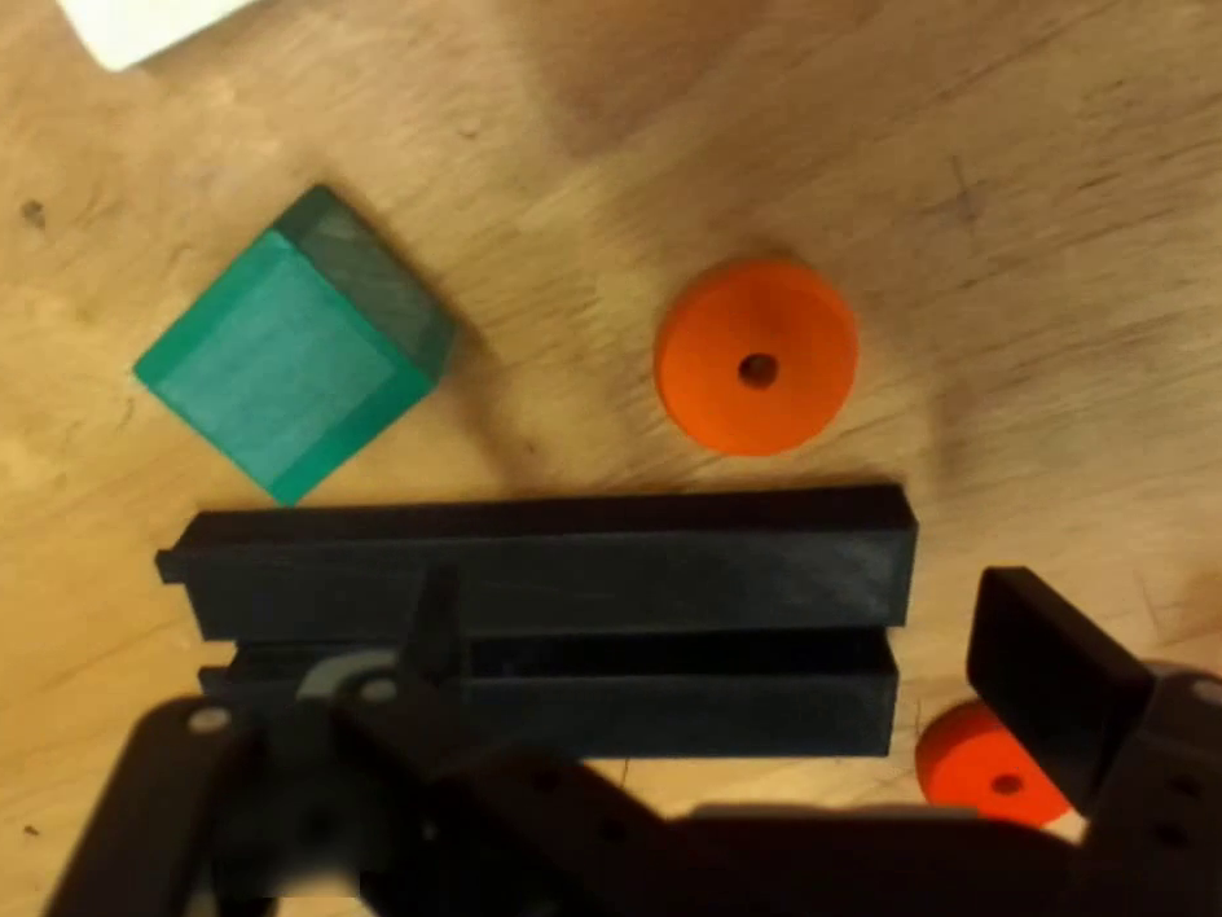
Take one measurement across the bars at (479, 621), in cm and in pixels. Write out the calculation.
Actual size ≈ 14.6 cm
Edges: (197, 623), (905, 620)
Size in pixels = sqrt((905 - 197)^2 + (623 - 620)^2) = 708 px
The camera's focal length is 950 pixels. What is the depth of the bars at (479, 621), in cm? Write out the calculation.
Distance = focal length * actual size / size in pixels = 950 * 14.6 / 708 = 19.6 cm
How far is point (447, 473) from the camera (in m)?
0.196
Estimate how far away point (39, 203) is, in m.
0.174
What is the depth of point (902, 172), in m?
0.158
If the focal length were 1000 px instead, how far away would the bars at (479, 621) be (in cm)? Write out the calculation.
Distance = focal length * actual size / size in pixels = 1000 * 14.6 / 708 = 20.6 cm
